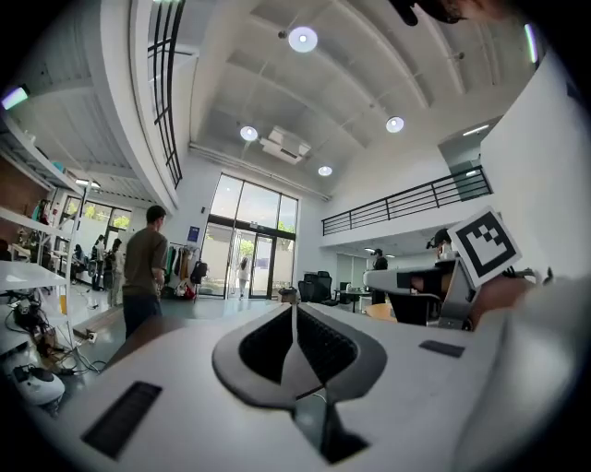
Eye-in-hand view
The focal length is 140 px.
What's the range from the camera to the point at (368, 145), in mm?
4838 mm

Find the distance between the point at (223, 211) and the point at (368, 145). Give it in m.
6.330 m

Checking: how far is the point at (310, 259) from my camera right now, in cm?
601.5 cm

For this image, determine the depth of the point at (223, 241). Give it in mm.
4507 mm

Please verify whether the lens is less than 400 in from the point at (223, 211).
yes

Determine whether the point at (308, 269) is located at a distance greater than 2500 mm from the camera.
yes

